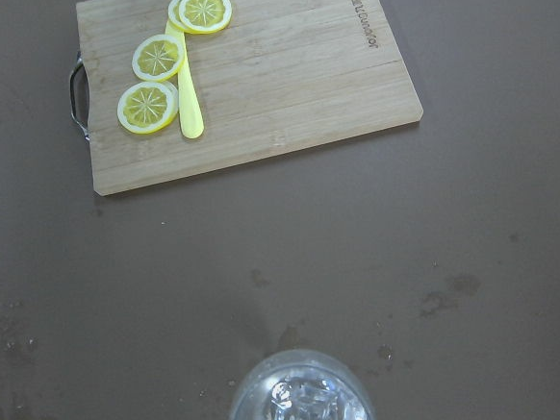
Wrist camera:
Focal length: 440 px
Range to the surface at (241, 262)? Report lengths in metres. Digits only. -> 0.411
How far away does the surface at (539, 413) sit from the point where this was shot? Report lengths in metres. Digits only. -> 0.359
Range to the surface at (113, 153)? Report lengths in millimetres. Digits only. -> 436
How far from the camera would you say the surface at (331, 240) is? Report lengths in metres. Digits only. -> 0.414
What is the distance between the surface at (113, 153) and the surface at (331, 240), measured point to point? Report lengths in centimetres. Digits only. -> 23.0
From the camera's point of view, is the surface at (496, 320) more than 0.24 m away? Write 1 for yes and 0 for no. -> 1
